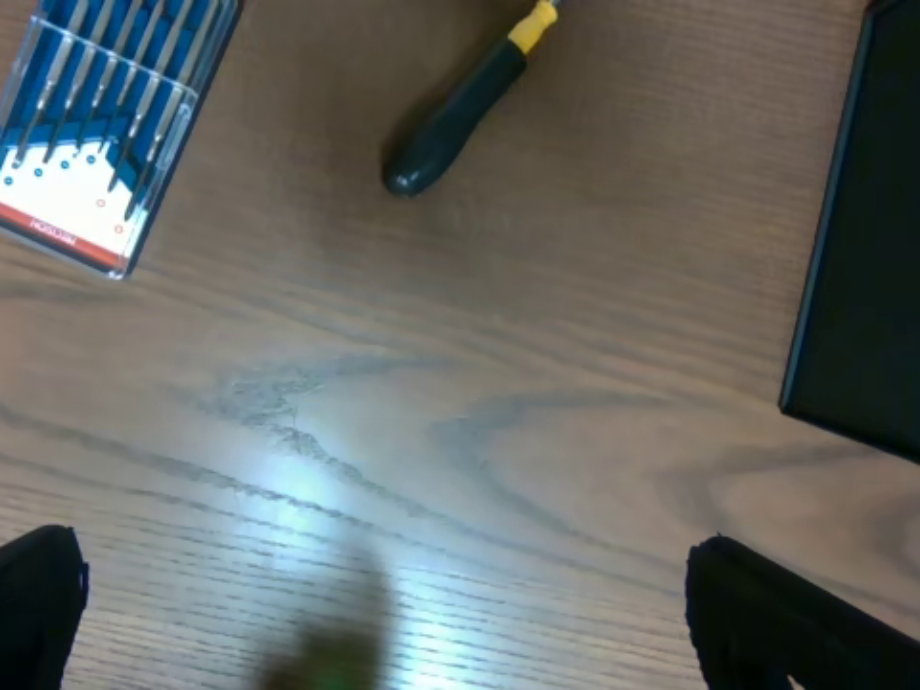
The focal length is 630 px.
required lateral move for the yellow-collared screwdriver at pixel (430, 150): right
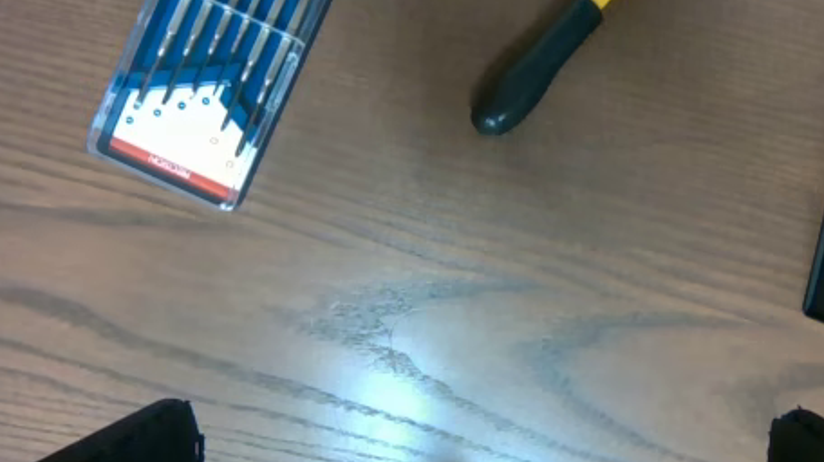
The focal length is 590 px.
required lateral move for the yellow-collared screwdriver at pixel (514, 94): right
